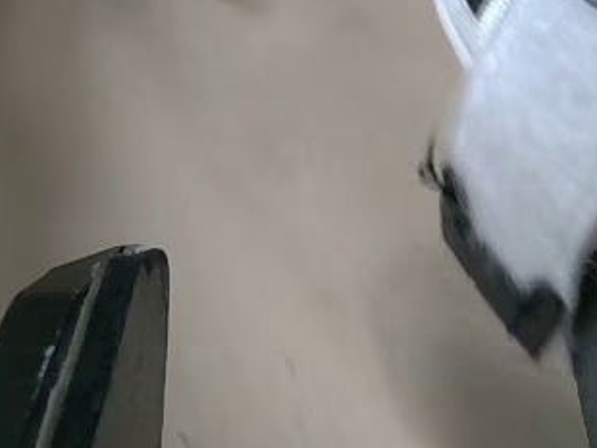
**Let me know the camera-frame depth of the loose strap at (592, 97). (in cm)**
Its depth is about 7.5 centimeters.

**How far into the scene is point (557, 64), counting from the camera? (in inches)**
3.1 inches or so.

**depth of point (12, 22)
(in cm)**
I'd estimate 18.2 centimeters.

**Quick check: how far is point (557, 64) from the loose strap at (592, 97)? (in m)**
I get 0.005 meters.

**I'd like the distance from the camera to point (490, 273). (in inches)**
Maybe 3.8 inches.

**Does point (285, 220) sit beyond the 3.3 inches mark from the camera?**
yes

